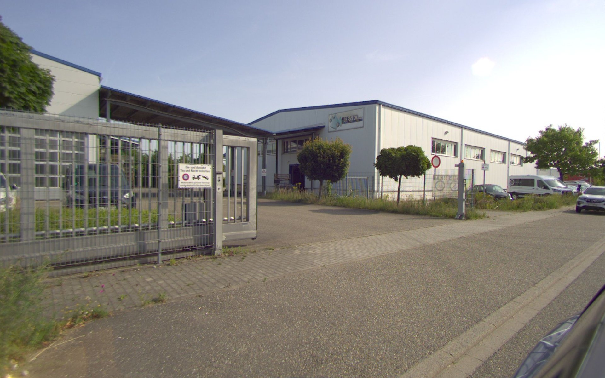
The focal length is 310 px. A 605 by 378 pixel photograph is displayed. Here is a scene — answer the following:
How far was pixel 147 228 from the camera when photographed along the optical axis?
17.8 feet

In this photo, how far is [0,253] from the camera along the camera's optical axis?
13.3 ft

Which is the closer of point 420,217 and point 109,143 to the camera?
point 109,143

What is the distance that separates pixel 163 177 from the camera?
212 inches

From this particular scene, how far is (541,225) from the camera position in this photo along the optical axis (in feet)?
36.6

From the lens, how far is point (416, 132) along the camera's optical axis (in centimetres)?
2851

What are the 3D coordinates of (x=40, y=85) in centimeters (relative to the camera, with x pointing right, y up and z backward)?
(-471, 175, -570)

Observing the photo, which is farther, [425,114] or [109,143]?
[425,114]

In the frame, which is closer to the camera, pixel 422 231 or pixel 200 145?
pixel 200 145

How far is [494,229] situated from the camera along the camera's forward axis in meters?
9.76

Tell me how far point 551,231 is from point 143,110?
2168cm

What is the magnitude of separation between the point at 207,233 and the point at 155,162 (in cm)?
157

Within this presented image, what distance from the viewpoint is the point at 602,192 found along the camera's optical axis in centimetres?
1717

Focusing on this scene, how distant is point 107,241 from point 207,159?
6.81 feet

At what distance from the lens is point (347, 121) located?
1061 inches

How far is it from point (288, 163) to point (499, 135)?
2938 cm

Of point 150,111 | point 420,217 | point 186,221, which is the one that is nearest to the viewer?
point 186,221

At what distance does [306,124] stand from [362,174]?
8.62 meters

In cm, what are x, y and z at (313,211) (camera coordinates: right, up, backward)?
(69, -116, -1425)

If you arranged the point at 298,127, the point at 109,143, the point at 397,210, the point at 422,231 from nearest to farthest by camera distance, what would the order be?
the point at 109,143 → the point at 422,231 → the point at 397,210 → the point at 298,127

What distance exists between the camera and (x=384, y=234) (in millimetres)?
8351

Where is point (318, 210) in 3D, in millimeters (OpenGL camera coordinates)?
(957, -1148, -15001)

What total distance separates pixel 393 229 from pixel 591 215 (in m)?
12.8
